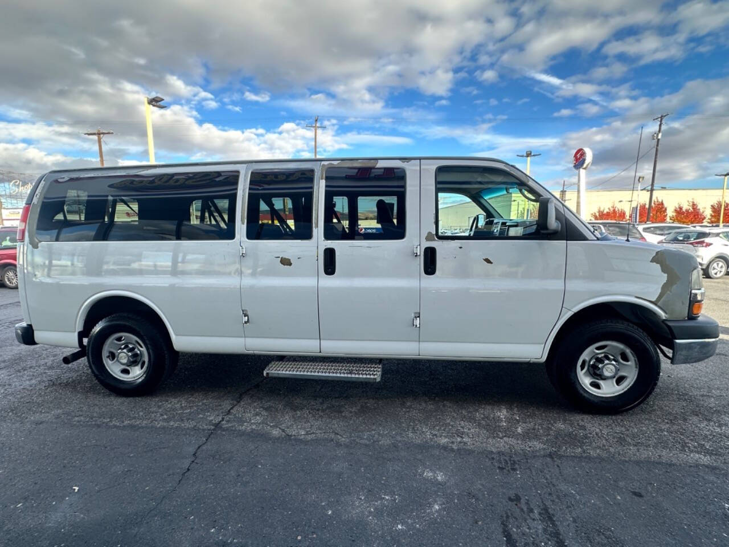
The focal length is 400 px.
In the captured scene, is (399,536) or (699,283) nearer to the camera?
(399,536)

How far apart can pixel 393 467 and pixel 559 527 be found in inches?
41.0

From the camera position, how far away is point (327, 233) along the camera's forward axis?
348 cm

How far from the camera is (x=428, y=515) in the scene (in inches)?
91.0

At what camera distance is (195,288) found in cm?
367

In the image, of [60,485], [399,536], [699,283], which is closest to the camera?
[399,536]

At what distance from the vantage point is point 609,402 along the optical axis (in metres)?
3.39

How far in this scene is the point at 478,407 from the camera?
3.66 m

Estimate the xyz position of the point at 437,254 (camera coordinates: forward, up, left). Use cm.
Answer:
(336, 16, -62)

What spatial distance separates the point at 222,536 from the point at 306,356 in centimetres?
171

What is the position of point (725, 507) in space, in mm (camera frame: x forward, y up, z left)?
(2352, -1394, -2150)

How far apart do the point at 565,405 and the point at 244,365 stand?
3.53 meters

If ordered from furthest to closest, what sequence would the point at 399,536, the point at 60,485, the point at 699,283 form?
the point at 699,283 > the point at 60,485 > the point at 399,536

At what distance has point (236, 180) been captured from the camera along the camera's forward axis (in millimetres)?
3656

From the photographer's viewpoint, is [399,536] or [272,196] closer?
[399,536]

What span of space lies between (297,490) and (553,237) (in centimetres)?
272

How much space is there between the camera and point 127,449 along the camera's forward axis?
9.86ft

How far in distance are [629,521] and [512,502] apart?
0.63 m

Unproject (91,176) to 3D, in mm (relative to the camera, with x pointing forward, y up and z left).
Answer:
(3854, 947, 2657)

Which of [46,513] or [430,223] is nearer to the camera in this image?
[46,513]

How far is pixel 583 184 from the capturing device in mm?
9070

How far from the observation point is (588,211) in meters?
73.1

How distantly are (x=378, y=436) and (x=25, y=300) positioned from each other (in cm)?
377
